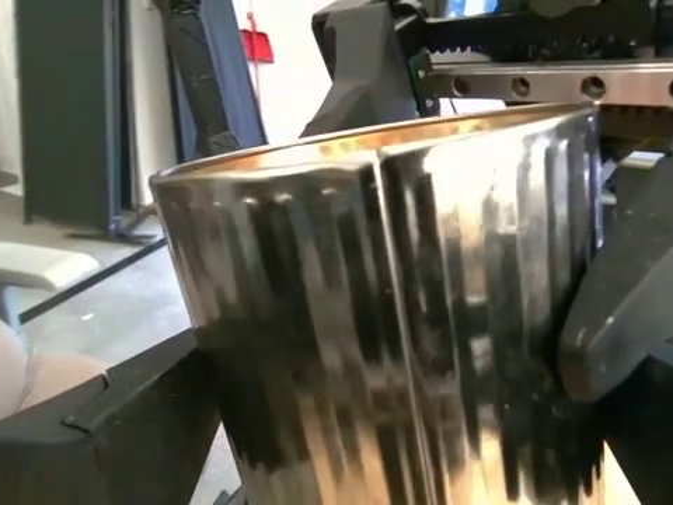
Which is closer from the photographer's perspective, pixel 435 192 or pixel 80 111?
pixel 435 192

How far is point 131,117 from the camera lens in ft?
8.266

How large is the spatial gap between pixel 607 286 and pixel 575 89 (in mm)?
77

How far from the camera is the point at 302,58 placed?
3492mm

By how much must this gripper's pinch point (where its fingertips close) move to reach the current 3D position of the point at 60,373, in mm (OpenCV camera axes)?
(-395, 148, 538)

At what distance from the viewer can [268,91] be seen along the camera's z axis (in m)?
3.646

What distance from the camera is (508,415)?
0.066m

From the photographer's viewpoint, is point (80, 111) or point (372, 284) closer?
point (372, 284)

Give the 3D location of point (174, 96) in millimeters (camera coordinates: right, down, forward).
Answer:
(-912, -887, 2639)

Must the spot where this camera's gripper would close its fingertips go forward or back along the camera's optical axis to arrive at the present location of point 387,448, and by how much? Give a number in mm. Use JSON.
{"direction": "back", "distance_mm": 42}

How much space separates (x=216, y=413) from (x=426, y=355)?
5.4 centimetres

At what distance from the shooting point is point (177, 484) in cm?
8.2

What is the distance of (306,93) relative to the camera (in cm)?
358.3

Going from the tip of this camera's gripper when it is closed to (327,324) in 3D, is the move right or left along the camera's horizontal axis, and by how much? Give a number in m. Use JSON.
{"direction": "left", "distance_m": 0.019}

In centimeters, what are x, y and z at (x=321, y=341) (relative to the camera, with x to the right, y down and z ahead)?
(-0.2, 1.2, 6.4)

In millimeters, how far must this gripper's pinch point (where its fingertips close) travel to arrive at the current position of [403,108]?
68

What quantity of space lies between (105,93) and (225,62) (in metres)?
0.807

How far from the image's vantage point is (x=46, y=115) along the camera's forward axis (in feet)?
7.986

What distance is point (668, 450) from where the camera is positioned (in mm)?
73

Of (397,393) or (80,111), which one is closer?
(397,393)

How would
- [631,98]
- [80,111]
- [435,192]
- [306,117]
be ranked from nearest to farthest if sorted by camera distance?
[435,192] → [631,98] → [80,111] → [306,117]

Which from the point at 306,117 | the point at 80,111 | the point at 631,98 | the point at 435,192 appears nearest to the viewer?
the point at 435,192

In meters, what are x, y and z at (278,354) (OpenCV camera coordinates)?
(-0.008, 0.015, 0.068)

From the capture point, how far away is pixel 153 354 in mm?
83

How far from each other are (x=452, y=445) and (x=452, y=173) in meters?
0.040

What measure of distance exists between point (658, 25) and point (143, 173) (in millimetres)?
2941

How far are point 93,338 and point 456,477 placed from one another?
197.3 centimetres
